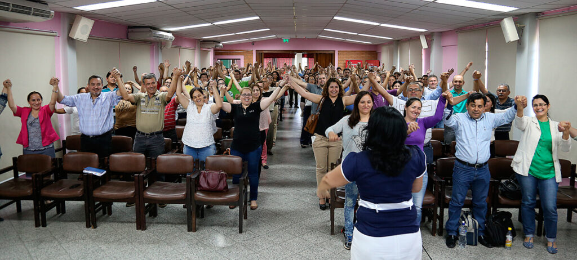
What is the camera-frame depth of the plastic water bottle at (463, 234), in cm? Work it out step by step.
Edge pixels: (463, 220), (462, 248)
True size across the line of sight ~ 27.9 cm
Apparent size = sqrt((463 - 462)**2 + (248 - 220)**2) = 28 px
Focal length ~ 400 px
Distance = focal length * true size / apparent size = 400 * 27.9 / 28 = 398.6 cm
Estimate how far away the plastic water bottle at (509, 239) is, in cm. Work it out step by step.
Edge pixels: (510, 227), (508, 249)
True size across the line of sight ~ 22.4 cm
Apparent size = sqrt((510 - 508)**2 + (249 - 227)**2) = 22 px
Distance = focal length * true size / apparent size = 400 * 22.4 / 22 = 407.3 cm
